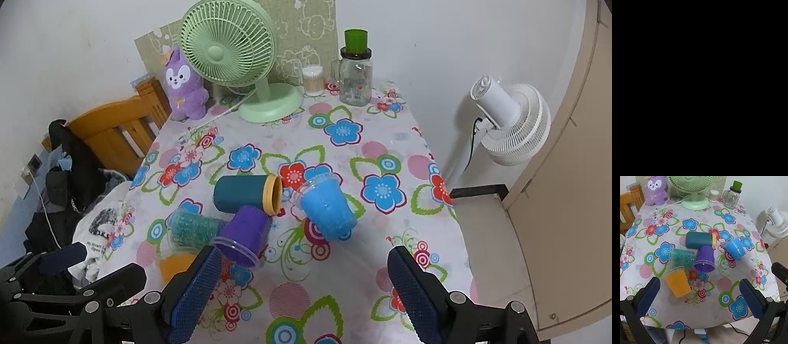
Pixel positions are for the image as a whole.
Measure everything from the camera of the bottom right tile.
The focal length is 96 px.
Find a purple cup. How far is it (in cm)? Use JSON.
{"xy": [705, 260], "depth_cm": 27.4}
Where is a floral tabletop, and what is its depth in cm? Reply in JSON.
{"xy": [682, 310], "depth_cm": 26.1}
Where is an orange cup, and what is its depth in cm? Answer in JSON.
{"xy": [677, 282], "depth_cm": 25.3}
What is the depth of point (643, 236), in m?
0.386
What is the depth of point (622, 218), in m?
0.611
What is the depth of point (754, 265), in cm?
36.7
